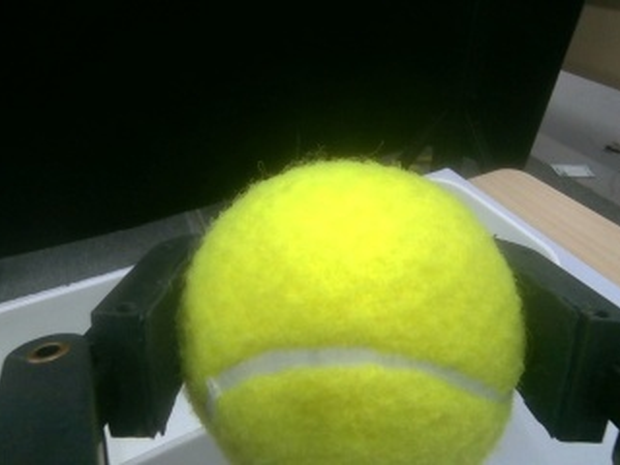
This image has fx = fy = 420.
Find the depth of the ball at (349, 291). 62 mm.
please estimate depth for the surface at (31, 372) 57 mm.
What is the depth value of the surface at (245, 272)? 68 mm.
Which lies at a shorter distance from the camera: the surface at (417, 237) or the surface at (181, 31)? The surface at (417, 237).
